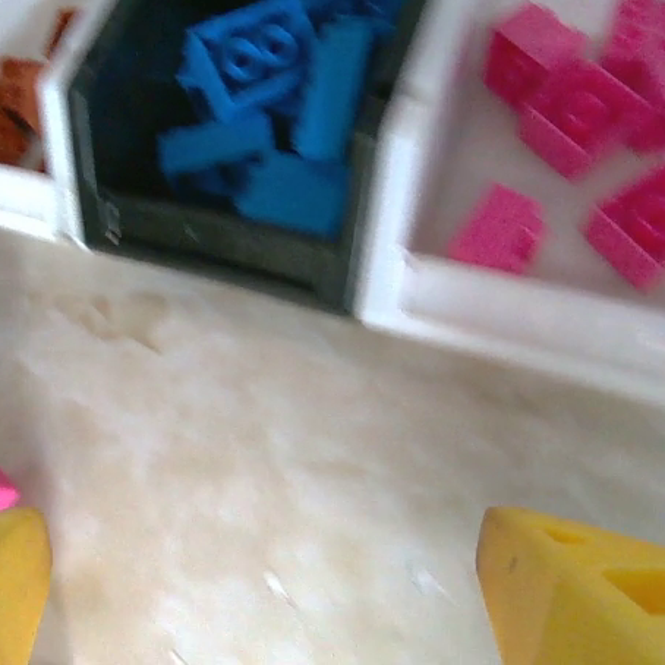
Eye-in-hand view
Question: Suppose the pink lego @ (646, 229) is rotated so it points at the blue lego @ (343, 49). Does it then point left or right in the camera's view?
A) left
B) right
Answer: A) left

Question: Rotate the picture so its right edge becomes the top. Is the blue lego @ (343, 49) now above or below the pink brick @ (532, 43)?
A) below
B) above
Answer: A) below

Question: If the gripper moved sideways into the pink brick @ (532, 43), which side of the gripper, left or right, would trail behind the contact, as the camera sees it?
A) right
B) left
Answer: B) left

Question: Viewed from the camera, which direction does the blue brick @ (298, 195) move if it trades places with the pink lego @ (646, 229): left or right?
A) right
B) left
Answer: A) right

